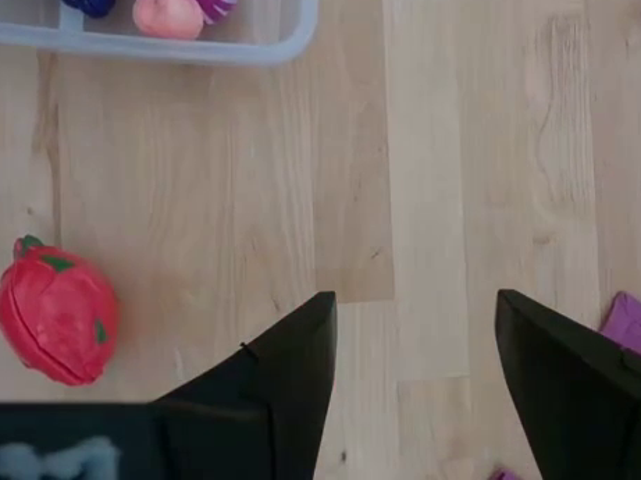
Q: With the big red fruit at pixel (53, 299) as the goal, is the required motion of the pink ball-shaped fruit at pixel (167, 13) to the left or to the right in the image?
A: Left.
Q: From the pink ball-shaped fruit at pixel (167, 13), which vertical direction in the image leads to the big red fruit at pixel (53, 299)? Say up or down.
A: Down.
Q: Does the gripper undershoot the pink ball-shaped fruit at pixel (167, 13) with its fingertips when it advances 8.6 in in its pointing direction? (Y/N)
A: N.
